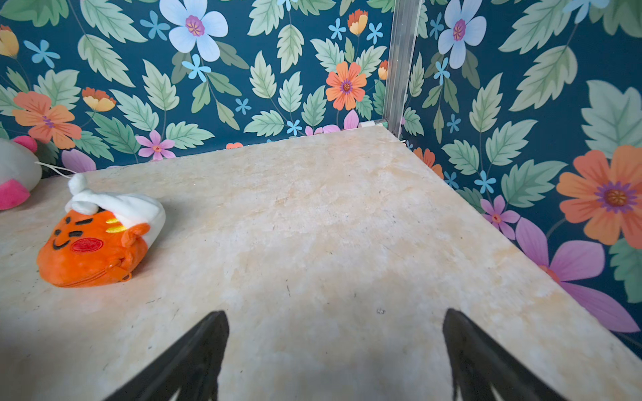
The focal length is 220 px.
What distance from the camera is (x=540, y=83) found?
0.242m

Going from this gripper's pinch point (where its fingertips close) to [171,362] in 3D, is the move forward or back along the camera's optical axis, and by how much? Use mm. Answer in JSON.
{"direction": "back", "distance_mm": 29}

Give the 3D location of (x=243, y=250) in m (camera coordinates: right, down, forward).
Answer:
(-0.091, 0.056, 0.252)

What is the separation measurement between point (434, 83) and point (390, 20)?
147mm

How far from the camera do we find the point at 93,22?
31.6 cm

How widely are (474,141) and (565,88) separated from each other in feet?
0.365

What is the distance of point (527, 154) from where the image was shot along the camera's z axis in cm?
26.7

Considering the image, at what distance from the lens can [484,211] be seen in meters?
0.333

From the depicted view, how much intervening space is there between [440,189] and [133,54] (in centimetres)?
50.3

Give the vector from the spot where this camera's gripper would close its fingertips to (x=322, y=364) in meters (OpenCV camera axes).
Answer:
(-0.002, 0.068, 0.076)

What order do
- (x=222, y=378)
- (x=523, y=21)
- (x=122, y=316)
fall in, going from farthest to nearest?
(x=523, y=21), (x=122, y=316), (x=222, y=378)

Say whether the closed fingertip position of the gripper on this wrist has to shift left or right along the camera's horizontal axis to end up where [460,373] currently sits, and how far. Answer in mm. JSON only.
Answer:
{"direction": "right", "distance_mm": 49}

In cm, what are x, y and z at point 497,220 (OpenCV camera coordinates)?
(24.0, 3.0, 31.4)

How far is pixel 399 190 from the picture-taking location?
32.8 centimetres

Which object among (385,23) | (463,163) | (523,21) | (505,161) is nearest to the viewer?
(523,21)

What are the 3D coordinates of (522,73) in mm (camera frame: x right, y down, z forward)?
(226, -132, 257)

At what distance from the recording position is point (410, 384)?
0.530 feet

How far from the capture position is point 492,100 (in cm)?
29.5

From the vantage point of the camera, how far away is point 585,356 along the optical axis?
172 mm

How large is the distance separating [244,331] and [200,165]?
0.989ft

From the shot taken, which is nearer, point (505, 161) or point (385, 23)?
point (505, 161)

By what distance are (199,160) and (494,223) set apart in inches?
19.22

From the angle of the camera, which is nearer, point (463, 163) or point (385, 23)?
point (463, 163)

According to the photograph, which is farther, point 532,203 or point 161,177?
point 161,177

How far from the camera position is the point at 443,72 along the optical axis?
1.186 feet

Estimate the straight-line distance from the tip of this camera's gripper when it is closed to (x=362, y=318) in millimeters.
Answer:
116
